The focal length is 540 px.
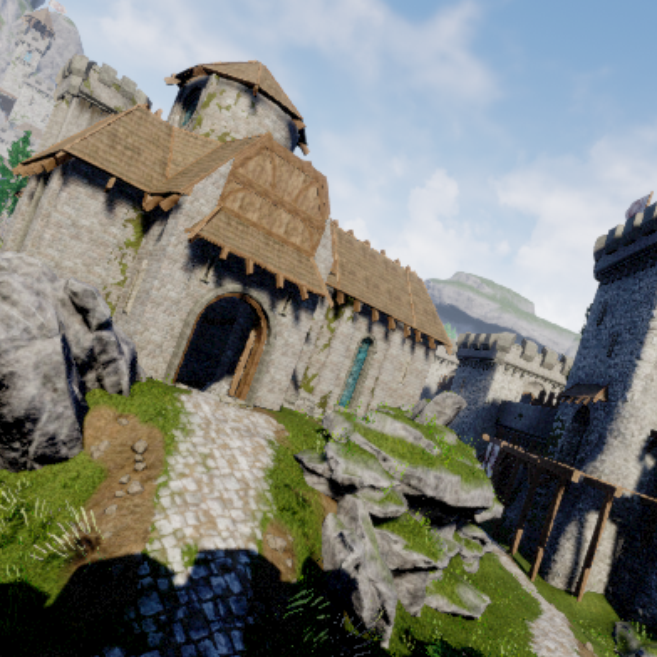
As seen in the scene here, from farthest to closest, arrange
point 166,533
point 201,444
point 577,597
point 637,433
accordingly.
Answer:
1. point 637,433
2. point 577,597
3. point 201,444
4. point 166,533

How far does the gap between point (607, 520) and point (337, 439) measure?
754 inches

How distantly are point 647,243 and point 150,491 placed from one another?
32.7 metres

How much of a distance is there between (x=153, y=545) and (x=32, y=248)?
39.2 ft

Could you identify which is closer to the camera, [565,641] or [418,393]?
[565,641]

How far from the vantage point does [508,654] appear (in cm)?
1585

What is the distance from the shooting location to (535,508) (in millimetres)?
34616

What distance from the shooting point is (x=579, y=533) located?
2785 centimetres

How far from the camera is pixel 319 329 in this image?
2521 centimetres

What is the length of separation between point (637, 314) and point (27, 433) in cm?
3223

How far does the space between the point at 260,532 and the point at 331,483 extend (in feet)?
12.0

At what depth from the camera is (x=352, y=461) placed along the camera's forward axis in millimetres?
15634

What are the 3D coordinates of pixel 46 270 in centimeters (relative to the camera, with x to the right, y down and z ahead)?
(-727, -148, 1393)

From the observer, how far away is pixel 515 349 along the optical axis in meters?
56.8

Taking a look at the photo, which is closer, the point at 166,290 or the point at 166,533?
the point at 166,533

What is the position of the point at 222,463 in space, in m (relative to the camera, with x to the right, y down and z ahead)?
(-2.79, 3.55, 14.06)

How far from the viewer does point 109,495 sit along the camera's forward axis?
39.8 feet

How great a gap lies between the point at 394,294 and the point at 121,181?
15.0 m

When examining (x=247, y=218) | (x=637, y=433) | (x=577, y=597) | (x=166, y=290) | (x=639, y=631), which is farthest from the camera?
(x=637, y=433)

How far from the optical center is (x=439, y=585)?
1758 cm

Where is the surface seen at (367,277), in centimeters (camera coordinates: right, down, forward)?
(201, -259, 2740)

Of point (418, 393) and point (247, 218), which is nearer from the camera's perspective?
point (247, 218)

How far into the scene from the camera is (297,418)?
21040 millimetres
